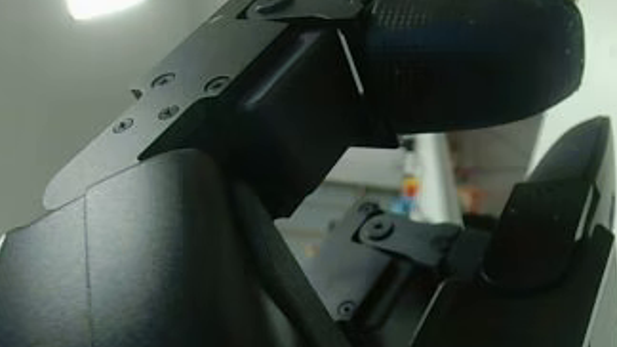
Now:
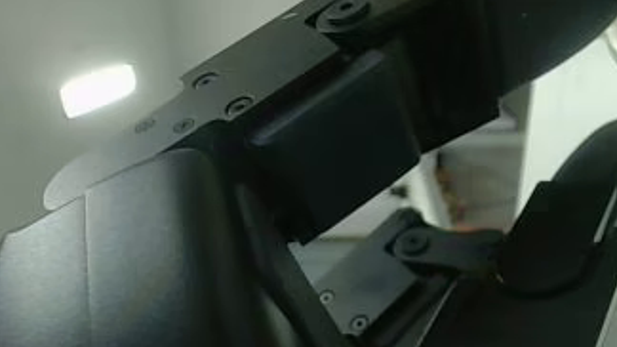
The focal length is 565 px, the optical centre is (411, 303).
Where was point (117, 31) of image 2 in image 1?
out of view
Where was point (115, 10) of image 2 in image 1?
out of view
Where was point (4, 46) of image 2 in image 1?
out of view
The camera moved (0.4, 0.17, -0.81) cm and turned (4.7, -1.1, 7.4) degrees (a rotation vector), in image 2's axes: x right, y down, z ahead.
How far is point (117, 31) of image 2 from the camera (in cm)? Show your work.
Match in image 1: out of view, so can't triangulate
Depth by eye ~ 311.4 cm
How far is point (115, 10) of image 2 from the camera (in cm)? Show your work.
Match in image 1: out of view, so can't triangulate
Depth by eye ~ 309.0 cm
